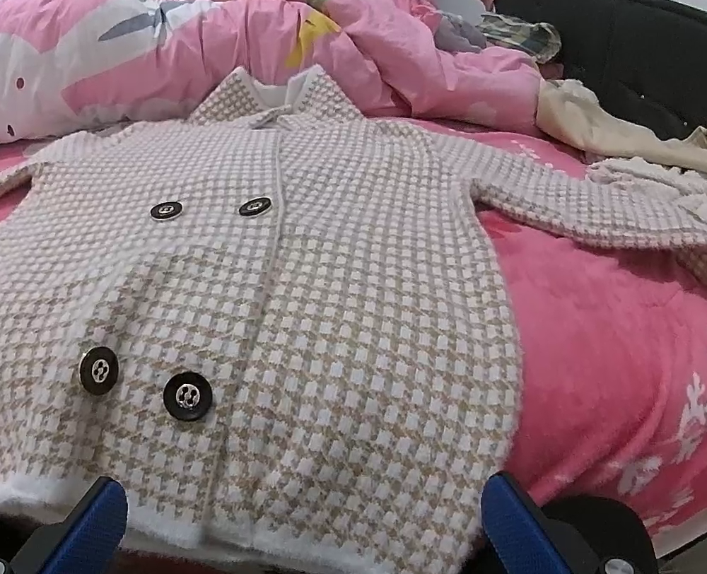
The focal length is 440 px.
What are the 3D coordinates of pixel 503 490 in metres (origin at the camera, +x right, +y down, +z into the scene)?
(0.039, 0.049, 0.096)

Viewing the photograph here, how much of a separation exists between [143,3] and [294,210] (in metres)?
0.513

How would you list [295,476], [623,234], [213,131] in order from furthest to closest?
1. [213,131]
2. [623,234]
3. [295,476]

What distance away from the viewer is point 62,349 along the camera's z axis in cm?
21.3

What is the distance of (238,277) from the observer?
0.281 metres

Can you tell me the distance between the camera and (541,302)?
0.313 metres

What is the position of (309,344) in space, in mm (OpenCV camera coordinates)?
(-26, 33, 253)

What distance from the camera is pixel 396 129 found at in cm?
55.3

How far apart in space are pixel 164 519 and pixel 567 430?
0.823ft

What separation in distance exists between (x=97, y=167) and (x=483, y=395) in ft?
1.473

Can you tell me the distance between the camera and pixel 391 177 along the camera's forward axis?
1.451ft

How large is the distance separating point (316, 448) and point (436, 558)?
0.305ft

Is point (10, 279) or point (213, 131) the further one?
point (213, 131)

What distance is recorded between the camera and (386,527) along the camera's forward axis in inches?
8.50

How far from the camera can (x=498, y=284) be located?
297mm

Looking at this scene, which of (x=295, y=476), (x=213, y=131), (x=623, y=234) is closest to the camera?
(x=295, y=476)

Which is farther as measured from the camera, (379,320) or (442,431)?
(379,320)

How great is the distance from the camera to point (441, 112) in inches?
26.01

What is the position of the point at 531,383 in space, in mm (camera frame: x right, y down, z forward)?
(114, 57, 258)

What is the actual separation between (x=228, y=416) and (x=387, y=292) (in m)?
0.130

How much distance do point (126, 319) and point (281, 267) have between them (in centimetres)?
11.1

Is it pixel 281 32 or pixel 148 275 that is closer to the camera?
pixel 148 275

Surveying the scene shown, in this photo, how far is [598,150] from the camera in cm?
60.6
